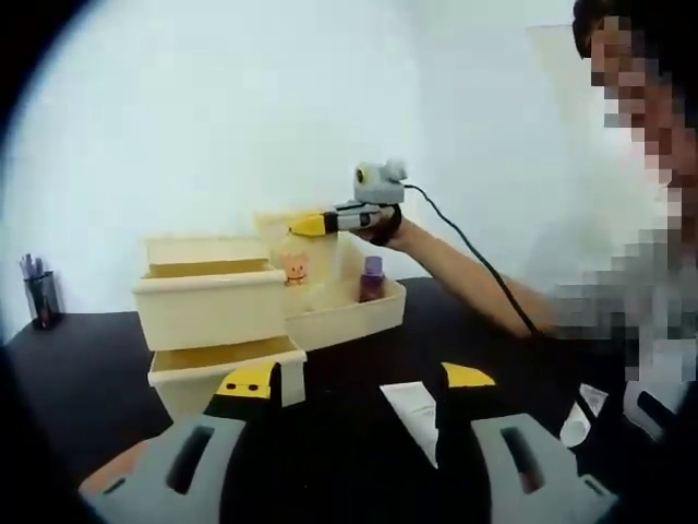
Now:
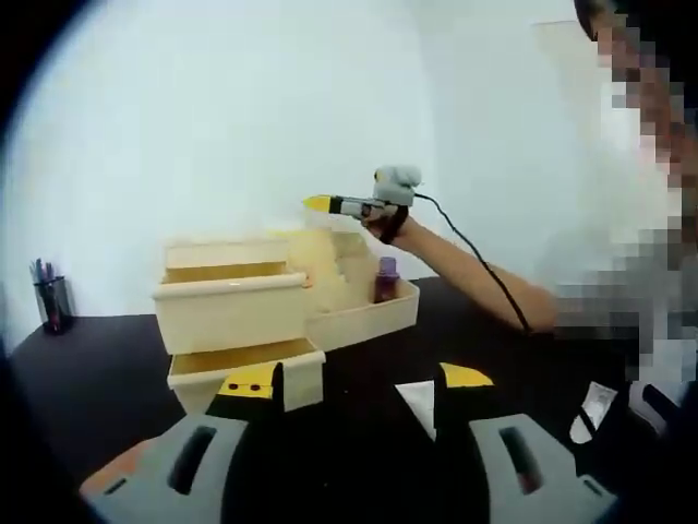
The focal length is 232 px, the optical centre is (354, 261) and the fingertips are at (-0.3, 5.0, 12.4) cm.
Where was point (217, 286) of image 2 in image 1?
[198, 282]
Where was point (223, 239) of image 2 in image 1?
[204, 235]
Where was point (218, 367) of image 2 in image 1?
[198, 364]
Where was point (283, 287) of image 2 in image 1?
[263, 284]
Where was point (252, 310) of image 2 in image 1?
[232, 308]
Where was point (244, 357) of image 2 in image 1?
[224, 355]
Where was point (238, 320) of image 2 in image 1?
[218, 317]
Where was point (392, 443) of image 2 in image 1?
[375, 445]
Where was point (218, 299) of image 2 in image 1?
[199, 295]
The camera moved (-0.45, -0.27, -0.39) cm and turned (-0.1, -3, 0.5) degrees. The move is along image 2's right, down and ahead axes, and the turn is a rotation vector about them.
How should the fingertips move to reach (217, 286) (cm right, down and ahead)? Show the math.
Same point in image 1: (198, 282)
Lens distortion: too large to triangulate
Estimated depth ≈ 14.7 cm
Right of the camera ≈ -9.9 cm
Down from the camera ≈ 1.8 cm
Offset = (right, down, depth) - fingertips = (-9.9, 1.8, 14.7) - (-0.3, 5.0, 12.4) = (-9.6, -3.2, 2.3) cm
Between the fingers? no
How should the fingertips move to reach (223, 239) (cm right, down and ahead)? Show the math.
Same point in image 1: (204, 235)
Lens distortion: too large to triangulate
Estimated depth ≈ 20.3 cm
Right of the camera ≈ -13.0 cm
Down from the camera ≈ -2.2 cm
Offset = (right, down, depth) - fingertips = (-13.0, -2.2, 20.3) - (-0.3, 5.0, 12.4) = (-12.7, -7.2, 7.9) cm
Between the fingers? no
